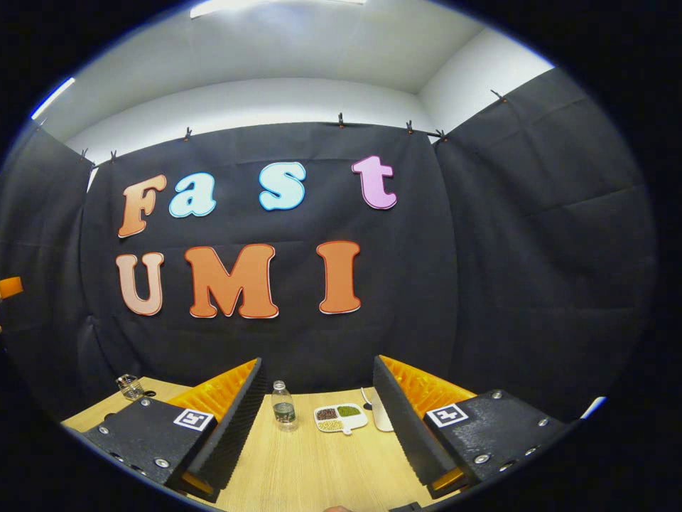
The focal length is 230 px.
Q1. What's the as-the-crow-flies distance from the small bottle at x=284, y=407 to the spot at x=195, y=354?
A1. 50.5 cm

Q2. What's the as-the-crow-flies distance from the spot at x=224, y=148 to the spot at x=501, y=338?
A2. 142.4 cm

Q3. What's the as-the-crow-flies distance from the spot at x=342, y=144 to the spot at x=394, y=134?
A3. 31.9 cm

Q4. What's the as-the-crow-flies distance from the spot at x=385, y=346 to the spot at x=187, y=360?
A4. 83.3 cm

Q5. What's the distance to the small bottle at x=284, y=407 from the camera position?
A5. 45.8 cm

Q6. Does the spot at x=394, y=134 sit beyond the 70 cm mark from the camera?
A6. yes

Q7. How far is the spot at x=342, y=144 from where the picture was taken?
A7. 96.1 cm

Q8. Relative to the spot at x=501, y=338, how far back does the spot at x=224, y=148 sit?
A8. 16.2 cm

